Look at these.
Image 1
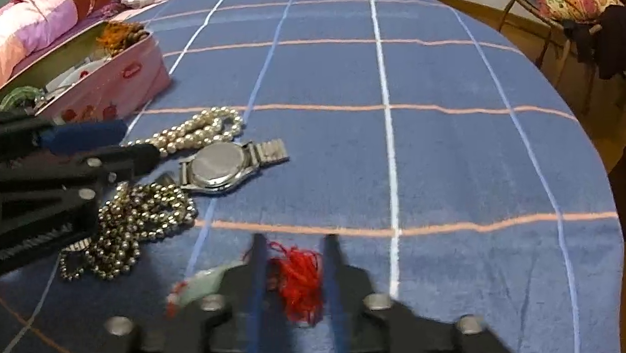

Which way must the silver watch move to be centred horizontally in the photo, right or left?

right

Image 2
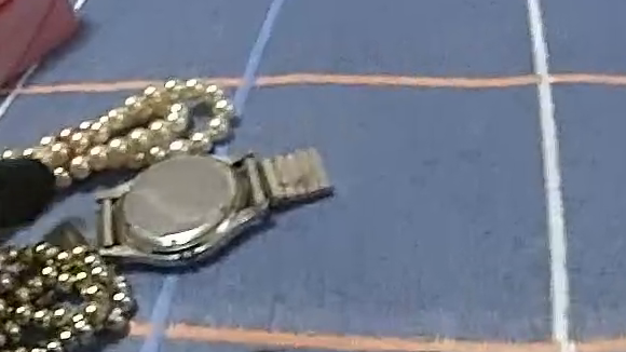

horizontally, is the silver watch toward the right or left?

left

